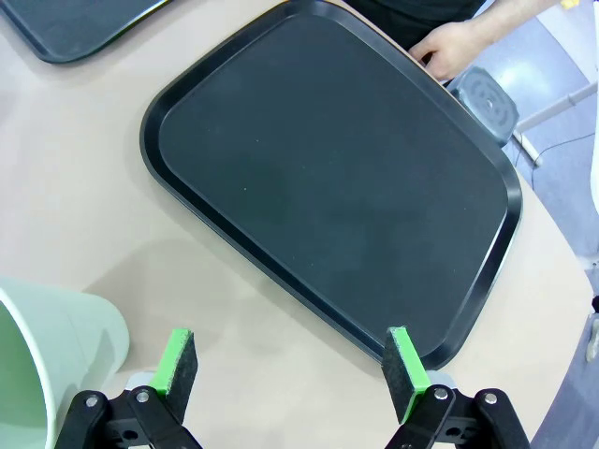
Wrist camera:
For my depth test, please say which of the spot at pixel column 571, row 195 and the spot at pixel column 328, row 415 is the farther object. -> spot at pixel column 571, row 195
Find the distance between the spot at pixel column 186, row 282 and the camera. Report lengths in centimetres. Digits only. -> 24.7
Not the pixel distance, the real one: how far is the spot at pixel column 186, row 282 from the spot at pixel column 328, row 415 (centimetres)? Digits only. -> 16.0
